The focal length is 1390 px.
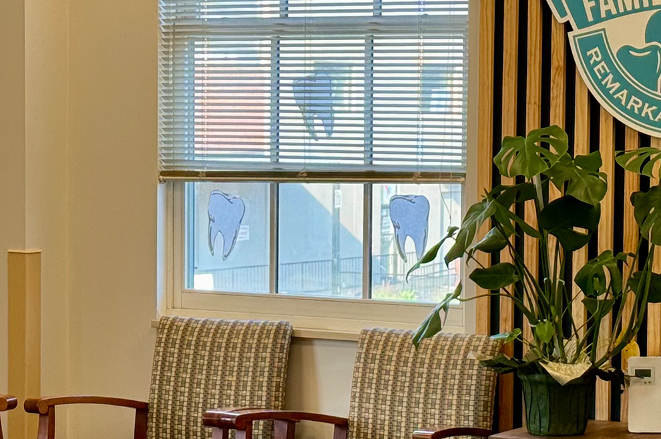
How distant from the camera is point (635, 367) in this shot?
4179mm

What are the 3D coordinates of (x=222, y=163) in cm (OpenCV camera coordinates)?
(-39, -20, 508)

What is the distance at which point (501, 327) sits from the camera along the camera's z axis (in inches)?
179

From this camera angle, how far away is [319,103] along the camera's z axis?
4956 millimetres

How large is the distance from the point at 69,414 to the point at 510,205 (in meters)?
2.03

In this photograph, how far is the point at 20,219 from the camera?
16.5 ft

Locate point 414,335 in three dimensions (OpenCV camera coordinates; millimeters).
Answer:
(258, 358, 4300)

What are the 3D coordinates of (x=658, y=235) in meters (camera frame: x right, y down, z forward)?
(0.90, 0.04, 3.88)

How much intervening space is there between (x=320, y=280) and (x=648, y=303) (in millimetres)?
1230

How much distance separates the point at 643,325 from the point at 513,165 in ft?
2.47

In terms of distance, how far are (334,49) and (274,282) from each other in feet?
2.84

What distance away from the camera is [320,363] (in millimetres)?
4847

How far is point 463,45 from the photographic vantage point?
15.6 feet

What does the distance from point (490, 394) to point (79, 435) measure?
168 cm

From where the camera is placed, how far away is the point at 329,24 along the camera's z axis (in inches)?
194

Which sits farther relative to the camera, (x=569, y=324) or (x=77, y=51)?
(x=77, y=51)

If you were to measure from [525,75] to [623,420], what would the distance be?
114 cm

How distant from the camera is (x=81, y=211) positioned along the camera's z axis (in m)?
5.22

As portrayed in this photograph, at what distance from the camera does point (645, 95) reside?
14.2ft

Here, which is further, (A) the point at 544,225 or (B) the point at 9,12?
(B) the point at 9,12
